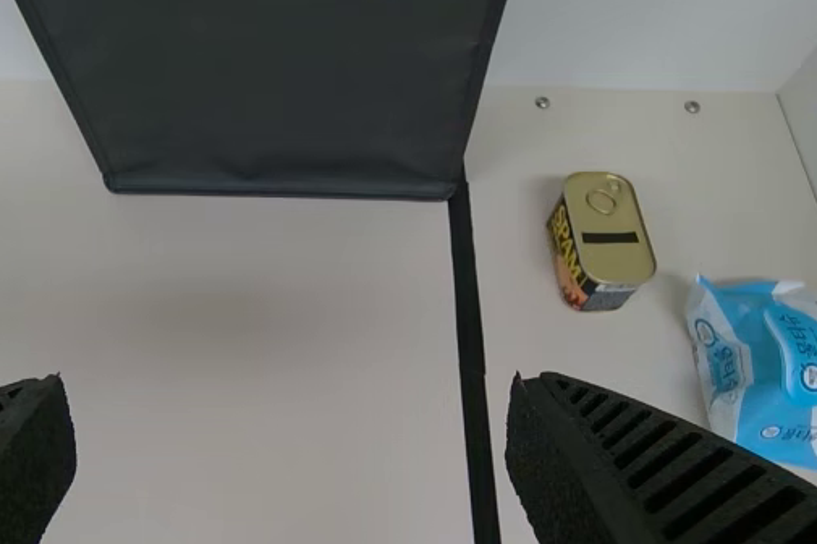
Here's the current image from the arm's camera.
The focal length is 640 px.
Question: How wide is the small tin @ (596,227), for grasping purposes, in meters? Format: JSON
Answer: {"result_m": 0.068}

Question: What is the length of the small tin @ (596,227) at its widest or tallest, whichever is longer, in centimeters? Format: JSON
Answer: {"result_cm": 11.0}

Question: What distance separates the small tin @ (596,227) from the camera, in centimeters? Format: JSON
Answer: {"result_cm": 47.3}

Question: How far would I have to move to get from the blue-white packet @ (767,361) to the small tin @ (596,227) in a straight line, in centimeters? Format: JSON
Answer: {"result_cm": 14.7}

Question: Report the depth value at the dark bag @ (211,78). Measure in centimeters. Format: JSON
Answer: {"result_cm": 43.8}

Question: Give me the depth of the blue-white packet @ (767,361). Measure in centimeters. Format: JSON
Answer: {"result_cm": 41.5}

